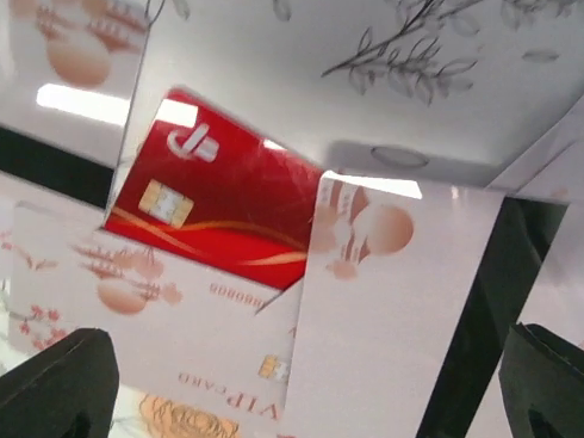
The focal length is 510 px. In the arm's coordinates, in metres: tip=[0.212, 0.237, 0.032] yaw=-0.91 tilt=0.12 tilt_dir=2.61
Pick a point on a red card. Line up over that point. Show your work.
Red card: pixel (215, 203)
Going straight down, the gripper lands at: (327, 265)
Offset right in the picture ≈ -0.026 m
Offset up in the picture ≈ 0.016 m
Picture right, in the arm's axes = (cos(yaw), sin(yaw)) = (cos(-0.91), sin(-0.91)) = (0.614, -0.790)
Picture up, in the arm's axes = (-sin(yaw), cos(yaw)) = (0.790, 0.614)
Move = offset right * picture right + offset up * picture up = -0.026 * (0.614, -0.790) + 0.016 * (0.790, 0.614) = (-0.003, 0.030) m
Goal = tip + move = (0.212, 0.237) + (-0.003, 0.030) = (0.209, 0.267) m
Distance to move = sqrt((-0.003)^2 + 0.030^2) = 0.030 m
Lined up to begin with (within 0.02 m)? 0.030 >= 0.02, so no
